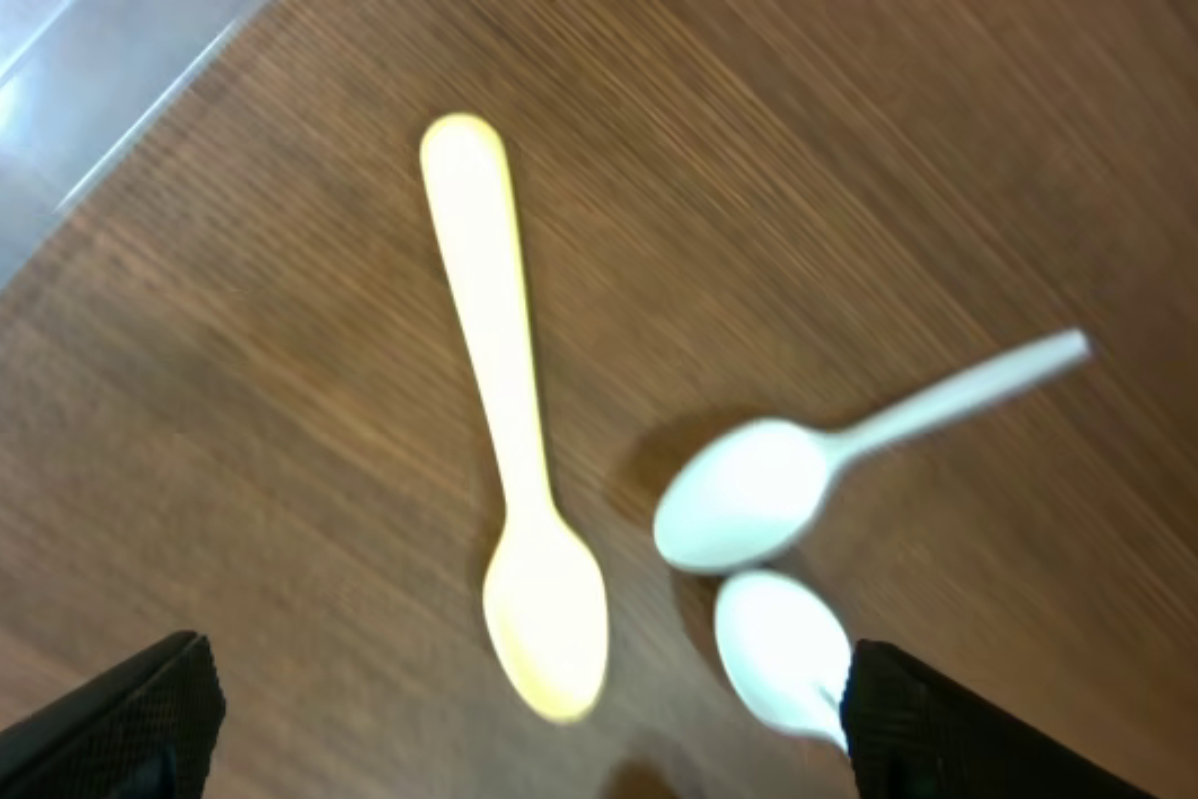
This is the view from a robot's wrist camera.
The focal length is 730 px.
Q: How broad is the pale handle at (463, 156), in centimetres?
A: 1.7 centimetres
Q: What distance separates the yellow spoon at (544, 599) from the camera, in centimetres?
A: 19.6 centimetres
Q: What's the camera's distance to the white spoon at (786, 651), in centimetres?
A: 21.1 centimetres
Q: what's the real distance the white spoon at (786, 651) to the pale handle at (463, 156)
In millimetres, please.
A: 164 millimetres
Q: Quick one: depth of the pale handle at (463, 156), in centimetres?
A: 18.7 centimetres
